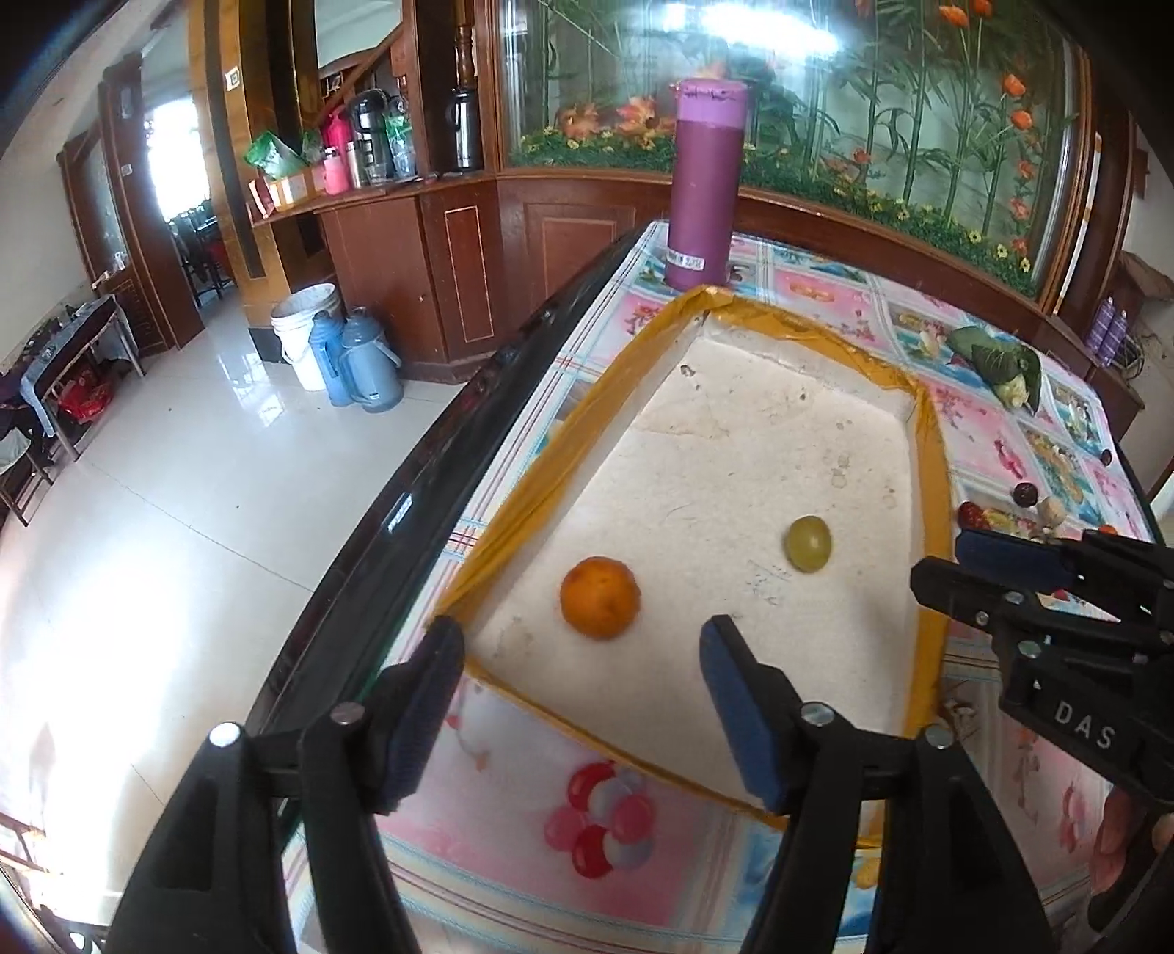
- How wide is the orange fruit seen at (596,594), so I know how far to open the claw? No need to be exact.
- 31 mm
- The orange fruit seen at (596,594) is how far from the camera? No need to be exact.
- 165 mm
